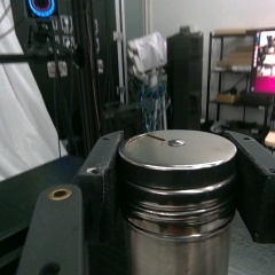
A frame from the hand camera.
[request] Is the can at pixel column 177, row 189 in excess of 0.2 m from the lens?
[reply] no
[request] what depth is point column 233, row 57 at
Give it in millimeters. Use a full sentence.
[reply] Measured from the camera, point column 233, row 57 is 2772 mm away.
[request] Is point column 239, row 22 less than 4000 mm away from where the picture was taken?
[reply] yes
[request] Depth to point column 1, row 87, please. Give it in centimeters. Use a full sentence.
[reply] Looking through the camera, point column 1, row 87 is about 166.8 cm away.
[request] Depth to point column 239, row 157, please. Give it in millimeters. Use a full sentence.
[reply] In this image, the depth of point column 239, row 157 is roughly 87 mm.
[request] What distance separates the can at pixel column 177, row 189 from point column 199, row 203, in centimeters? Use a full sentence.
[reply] The direct distance between the can at pixel column 177, row 189 and point column 199, row 203 works out to 0.8 cm.
